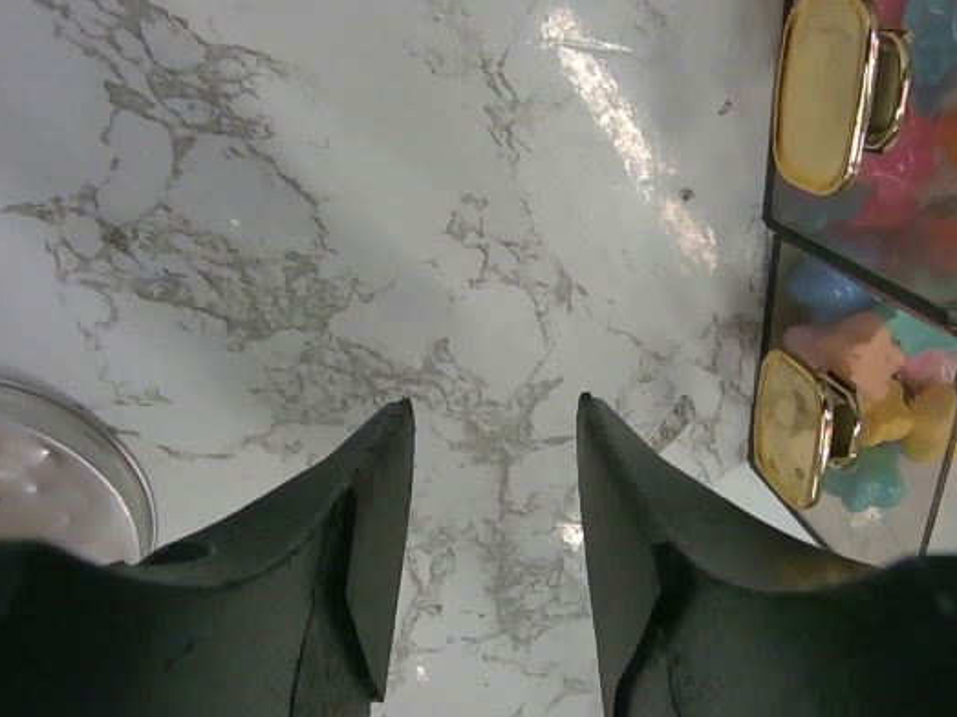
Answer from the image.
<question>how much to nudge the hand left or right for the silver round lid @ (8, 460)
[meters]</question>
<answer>left 0.108</answer>
